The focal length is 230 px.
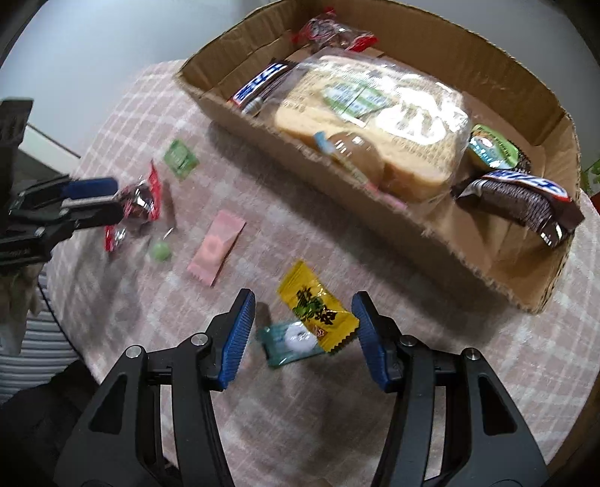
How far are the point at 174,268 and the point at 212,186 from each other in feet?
0.223

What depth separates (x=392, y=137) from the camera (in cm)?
10.0

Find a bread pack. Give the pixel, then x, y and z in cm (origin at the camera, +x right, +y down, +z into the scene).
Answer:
(375, 124), at (3.8, -5.8, 10.4)

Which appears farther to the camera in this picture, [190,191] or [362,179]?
[190,191]

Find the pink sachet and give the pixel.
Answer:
(217, 245)

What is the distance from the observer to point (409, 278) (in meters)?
0.120

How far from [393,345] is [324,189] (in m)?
0.083

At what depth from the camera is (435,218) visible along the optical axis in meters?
0.118

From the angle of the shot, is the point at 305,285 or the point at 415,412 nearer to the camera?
the point at 415,412

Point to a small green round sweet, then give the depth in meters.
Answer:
[161, 250], 0.158 meters

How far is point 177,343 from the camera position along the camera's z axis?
137 millimetres

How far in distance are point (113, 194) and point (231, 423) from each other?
21.0cm

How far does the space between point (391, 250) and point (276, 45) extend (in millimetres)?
208

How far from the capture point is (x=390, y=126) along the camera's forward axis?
0.334 ft

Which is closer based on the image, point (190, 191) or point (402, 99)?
point (402, 99)

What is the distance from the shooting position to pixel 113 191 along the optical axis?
0.154 metres

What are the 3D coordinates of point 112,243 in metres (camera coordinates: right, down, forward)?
(-0.175, 0.006, 0.162)

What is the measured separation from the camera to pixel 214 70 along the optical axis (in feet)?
0.476

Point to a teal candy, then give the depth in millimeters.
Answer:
(290, 343), 120 millimeters

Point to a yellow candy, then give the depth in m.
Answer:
(317, 312), 0.113 m

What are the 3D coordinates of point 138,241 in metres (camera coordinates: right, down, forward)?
(-0.142, 0.004, 0.167)

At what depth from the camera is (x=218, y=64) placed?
0.144 m

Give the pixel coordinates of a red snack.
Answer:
[333,32]
